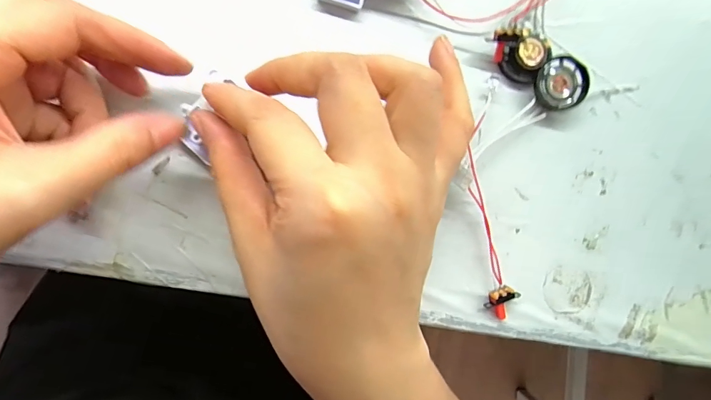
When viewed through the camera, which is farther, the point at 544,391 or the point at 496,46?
the point at 544,391

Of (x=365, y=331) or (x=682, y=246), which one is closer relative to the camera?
(x=365, y=331)

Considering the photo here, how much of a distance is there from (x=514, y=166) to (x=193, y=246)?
16.0 centimetres

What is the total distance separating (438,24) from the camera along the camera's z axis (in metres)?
0.20

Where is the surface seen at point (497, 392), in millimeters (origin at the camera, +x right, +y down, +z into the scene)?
(350, 475, 1009)

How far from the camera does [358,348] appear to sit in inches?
5.75

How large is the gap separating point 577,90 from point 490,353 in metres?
0.95

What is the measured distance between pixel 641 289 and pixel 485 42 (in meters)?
0.15

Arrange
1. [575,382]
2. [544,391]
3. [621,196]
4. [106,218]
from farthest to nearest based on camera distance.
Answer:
[544,391] → [575,382] → [621,196] → [106,218]

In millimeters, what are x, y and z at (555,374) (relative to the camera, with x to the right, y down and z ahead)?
(437, 382, 895)

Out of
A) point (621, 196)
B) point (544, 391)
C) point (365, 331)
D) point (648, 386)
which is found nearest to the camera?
point (365, 331)

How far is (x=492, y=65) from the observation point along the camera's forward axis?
201 mm

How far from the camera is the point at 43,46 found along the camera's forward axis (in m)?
0.14

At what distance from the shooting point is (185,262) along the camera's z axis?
0.618 feet

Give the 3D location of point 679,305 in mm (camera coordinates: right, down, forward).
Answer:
(165, 54, 208)

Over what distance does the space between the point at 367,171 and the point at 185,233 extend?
10.5 cm

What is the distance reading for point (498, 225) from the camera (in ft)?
0.67

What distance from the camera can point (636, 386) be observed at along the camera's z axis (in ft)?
2.92

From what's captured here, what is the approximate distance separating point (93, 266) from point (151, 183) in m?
0.05

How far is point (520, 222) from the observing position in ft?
0.67

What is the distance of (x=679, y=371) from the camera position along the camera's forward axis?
2.238 feet

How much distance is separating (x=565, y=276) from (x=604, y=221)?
3.5cm

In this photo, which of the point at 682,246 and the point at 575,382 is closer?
the point at 682,246
